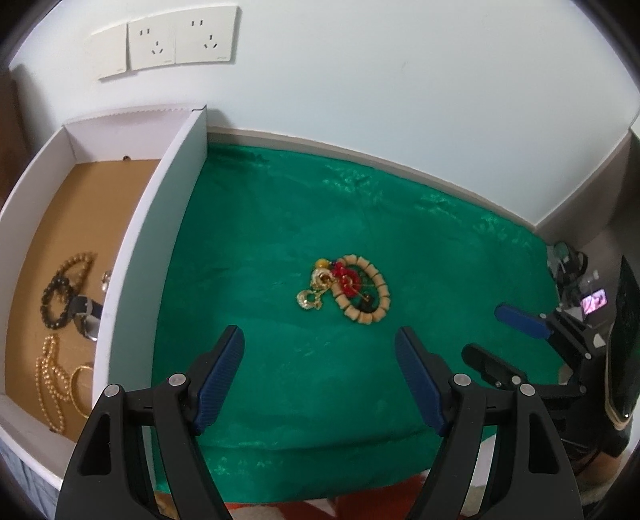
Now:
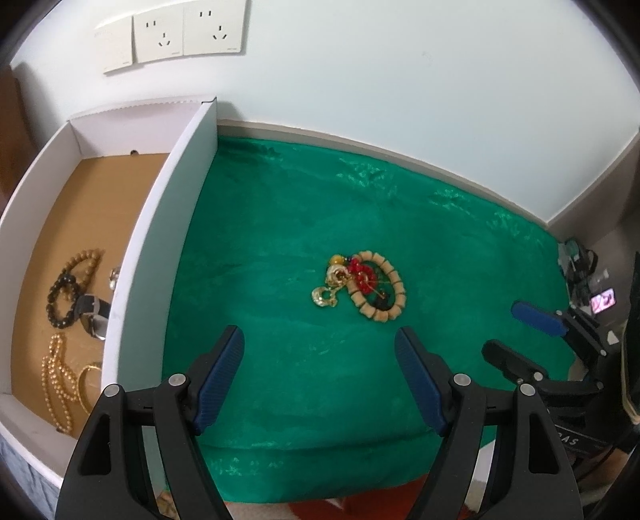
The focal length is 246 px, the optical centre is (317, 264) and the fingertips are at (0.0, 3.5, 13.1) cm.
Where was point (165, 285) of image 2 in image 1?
[154, 289]
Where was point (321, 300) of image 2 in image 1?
[306, 302]
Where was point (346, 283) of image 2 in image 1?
[330, 286]
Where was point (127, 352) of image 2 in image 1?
[118, 353]
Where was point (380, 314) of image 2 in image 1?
[364, 317]
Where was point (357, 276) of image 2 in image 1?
[341, 279]
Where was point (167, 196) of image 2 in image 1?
[158, 201]
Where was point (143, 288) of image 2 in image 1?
[134, 290]
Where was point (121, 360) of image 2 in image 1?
[112, 361]
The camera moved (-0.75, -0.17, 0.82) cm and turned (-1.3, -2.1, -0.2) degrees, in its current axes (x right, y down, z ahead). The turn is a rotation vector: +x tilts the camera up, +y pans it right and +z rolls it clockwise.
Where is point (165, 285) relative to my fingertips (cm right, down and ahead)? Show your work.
Same point in image 1: (154, 289)
Lens distortion: too large to triangulate
Estimated depth ≈ 21.8 cm
Right of the camera ≈ -15.7 cm
Down from the camera ≈ 2.1 cm
From the fingertips = (right, down, depth) - fingertips = (-15.7, 2.1, 21.8) - (0.0, 3.5, 13.1) = (-15.7, -1.4, 8.7) cm
Between the fingers? no
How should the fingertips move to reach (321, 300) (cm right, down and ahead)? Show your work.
Same point in image 1: (306, 302)
Lens distortion: small
Without the rotation = (306, 302) rotated by (1.3, 2.1, 0.2) degrees = (315, 296)
Shift in x = 315 - 321 = -6 px, too small to triangulate
Estimated depth ≈ 27.9 cm
Right of the camera = (x - centre x) · depth / focal length = (321 - 317) · 27.9 / 246 = 0.5 cm
Down from the camera = (y - centre y) · depth / focal length = (300 - 264) · 27.9 / 246 = 4.1 cm
From the fingertips = (right, down, depth) - fingertips = (0.5, 4.1, 27.9) - (0.0, 3.5, 13.1) = (0.5, 0.6, 14.8) cm
Between the fingers? no
